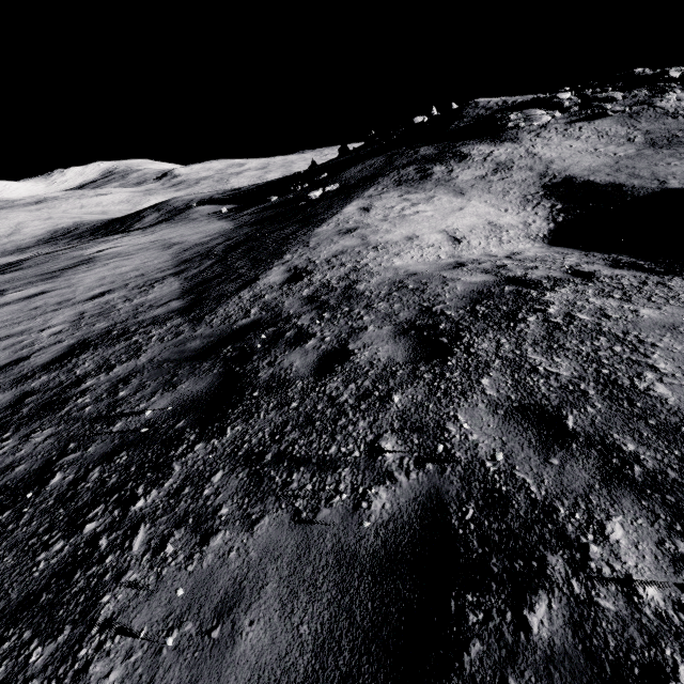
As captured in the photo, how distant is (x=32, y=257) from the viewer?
18000 mm

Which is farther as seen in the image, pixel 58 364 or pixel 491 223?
pixel 491 223

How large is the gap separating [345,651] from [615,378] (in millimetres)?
2477

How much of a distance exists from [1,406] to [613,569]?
20.1ft

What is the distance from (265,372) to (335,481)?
181 centimetres

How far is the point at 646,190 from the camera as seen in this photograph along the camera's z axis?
1041cm

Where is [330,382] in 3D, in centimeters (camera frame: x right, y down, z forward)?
(-11, 38, 324)

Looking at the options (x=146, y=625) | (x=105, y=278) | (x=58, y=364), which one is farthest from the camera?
(x=105, y=278)

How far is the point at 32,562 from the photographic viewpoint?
2086mm

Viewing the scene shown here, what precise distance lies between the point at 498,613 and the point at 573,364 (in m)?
2.05

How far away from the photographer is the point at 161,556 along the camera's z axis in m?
1.93

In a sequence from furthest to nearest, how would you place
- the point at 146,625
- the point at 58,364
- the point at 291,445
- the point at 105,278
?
the point at 105,278 > the point at 58,364 > the point at 291,445 > the point at 146,625

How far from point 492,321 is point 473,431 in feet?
5.89

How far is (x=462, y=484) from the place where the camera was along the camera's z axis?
1.95m

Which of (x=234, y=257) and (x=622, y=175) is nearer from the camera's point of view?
(x=234, y=257)

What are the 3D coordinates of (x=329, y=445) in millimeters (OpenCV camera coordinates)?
(-89, 743, 2463)

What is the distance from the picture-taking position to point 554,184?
1287 cm

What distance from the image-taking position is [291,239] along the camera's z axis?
9.84m

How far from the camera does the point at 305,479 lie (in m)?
2.22

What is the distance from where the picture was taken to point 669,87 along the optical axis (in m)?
20.8

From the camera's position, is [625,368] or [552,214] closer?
[625,368]

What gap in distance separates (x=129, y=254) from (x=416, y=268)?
13.6m

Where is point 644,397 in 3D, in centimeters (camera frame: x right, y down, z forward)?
(202, 37, 228)
